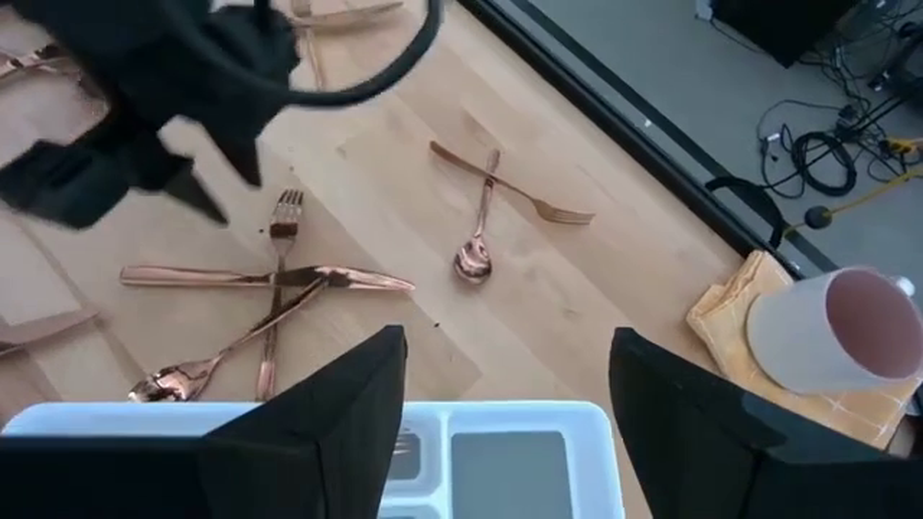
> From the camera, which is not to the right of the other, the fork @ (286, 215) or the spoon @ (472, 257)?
the fork
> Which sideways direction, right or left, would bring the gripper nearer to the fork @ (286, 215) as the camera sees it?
left
